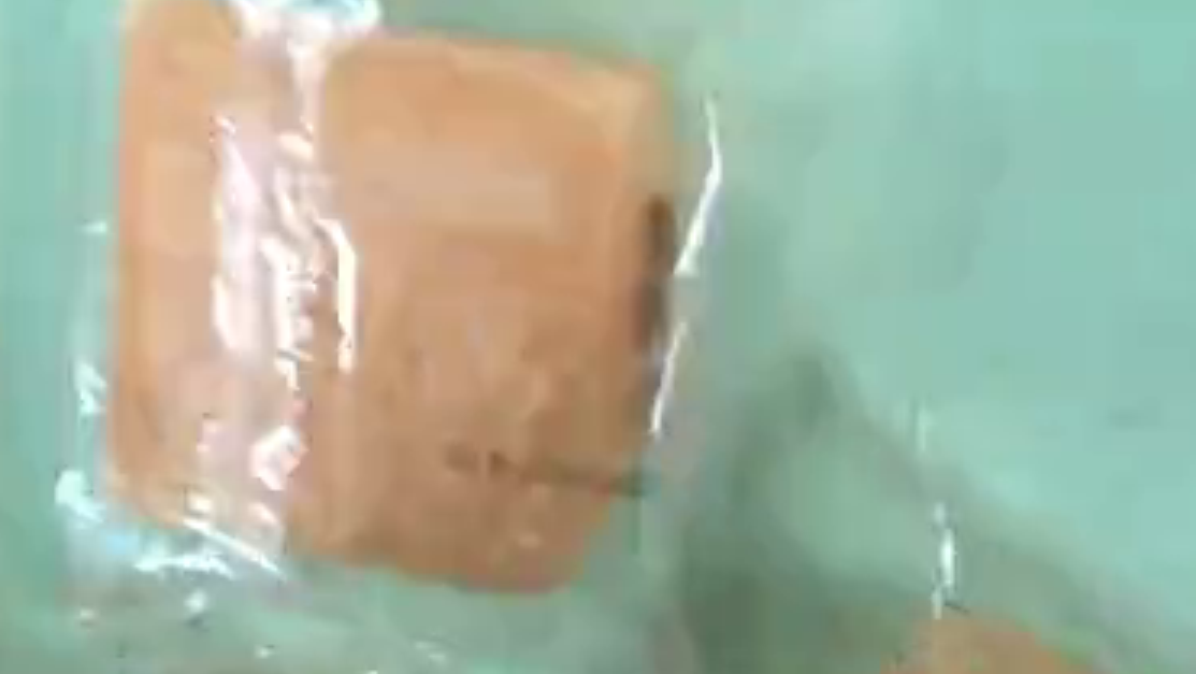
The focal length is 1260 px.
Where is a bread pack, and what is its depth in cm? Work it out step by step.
Pixel: (398, 240)
Edge pixels: (119, 254), (663, 343)
Size in the image = √((663 − 119)² + (343 − 254)²) = 551 px
Real size ≈ 8.7 cm
Distance = focal length × real size ÷ size in the image = 1260 × 8.7 ÷ 551 = 19.9 cm
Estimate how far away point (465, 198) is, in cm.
18.4
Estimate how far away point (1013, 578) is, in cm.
20.3
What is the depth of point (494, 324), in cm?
18.7
